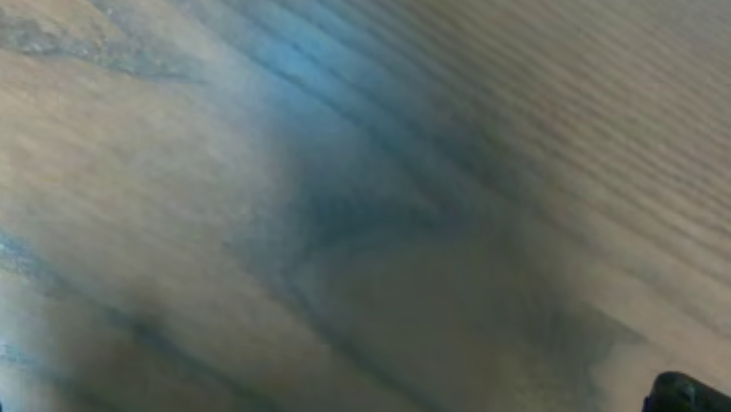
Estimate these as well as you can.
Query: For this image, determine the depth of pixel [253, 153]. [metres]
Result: 0.176 metres
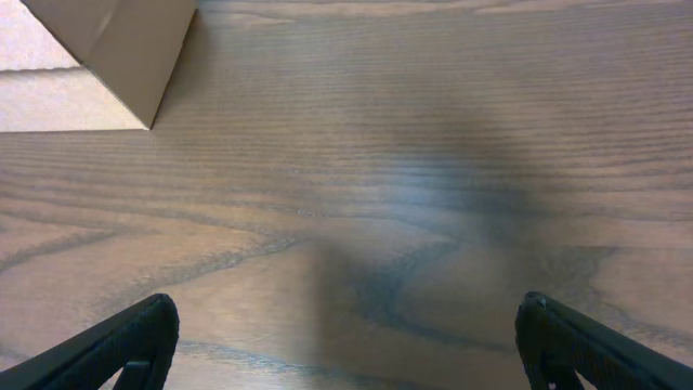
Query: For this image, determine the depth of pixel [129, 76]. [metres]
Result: 0.221 metres
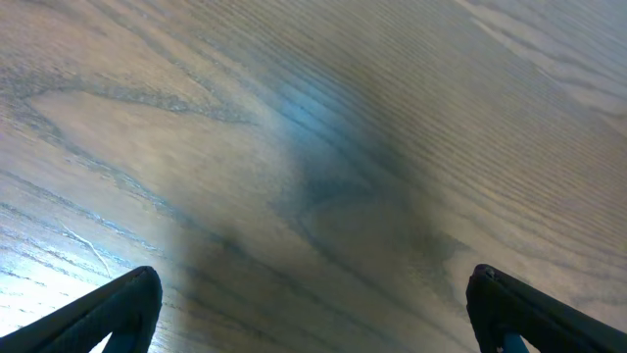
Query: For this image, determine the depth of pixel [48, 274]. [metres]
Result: 0.133 metres
